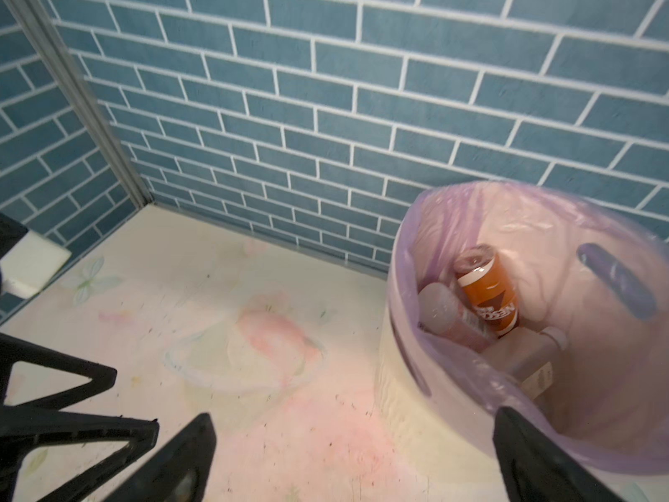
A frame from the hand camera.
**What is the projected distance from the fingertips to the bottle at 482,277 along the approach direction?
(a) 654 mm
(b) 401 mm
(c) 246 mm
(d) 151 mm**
c

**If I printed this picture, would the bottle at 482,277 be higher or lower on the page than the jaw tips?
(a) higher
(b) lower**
a

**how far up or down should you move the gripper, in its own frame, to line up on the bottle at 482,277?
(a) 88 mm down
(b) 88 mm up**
a

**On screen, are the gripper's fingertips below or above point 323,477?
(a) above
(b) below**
a

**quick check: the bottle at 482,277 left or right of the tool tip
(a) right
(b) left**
a

